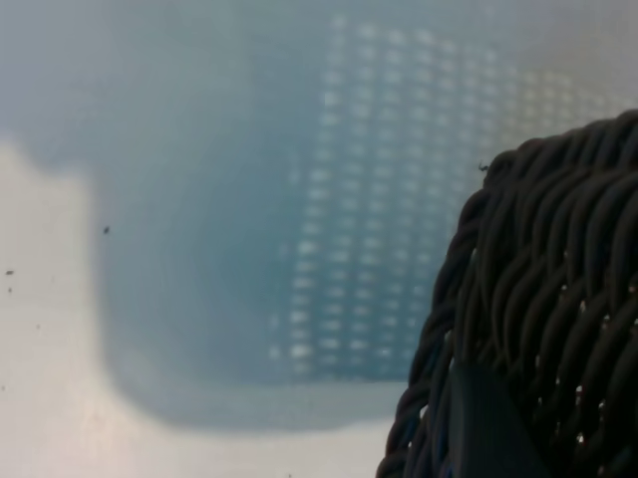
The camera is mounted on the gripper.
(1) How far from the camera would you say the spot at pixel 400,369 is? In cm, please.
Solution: 19.8 centimeters.
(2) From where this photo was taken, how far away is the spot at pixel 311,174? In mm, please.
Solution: 169 millimeters.
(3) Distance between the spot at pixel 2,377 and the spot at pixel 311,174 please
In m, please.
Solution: 0.103 meters.
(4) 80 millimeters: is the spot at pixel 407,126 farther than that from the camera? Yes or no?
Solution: Yes.
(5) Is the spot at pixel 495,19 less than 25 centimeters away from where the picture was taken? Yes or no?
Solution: Yes.
